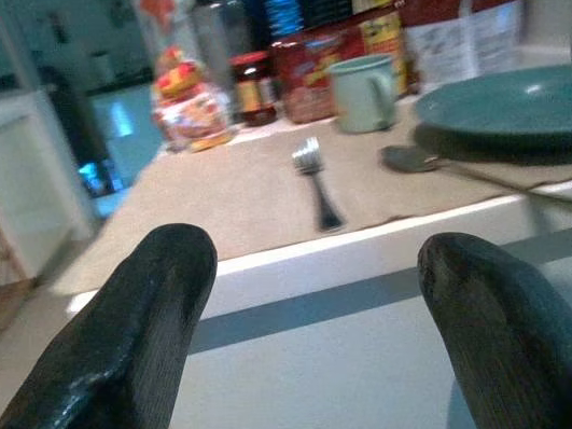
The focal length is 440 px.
Operator: Depth-wise, the spoon at (406, 158) or pixel (560, 396): which comes first?
Robot: pixel (560, 396)
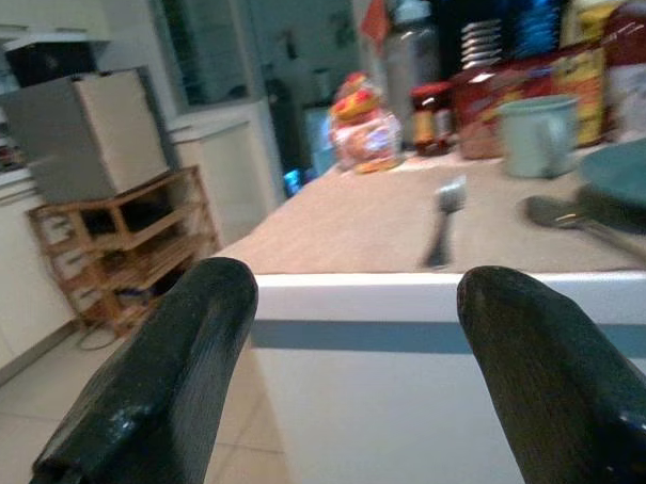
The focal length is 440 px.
Operator: Depth-wise, the white desk at (404, 305) or the pale green mug at (535, 132): which comes first?
Robot: white desk
